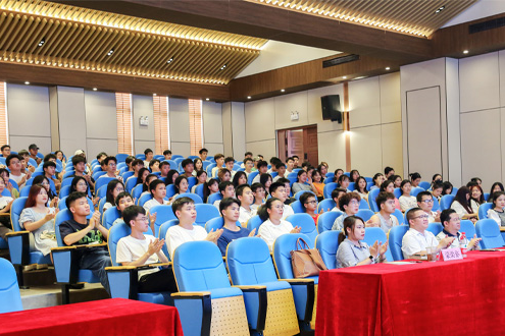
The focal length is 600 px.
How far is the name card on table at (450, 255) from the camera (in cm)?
386.5
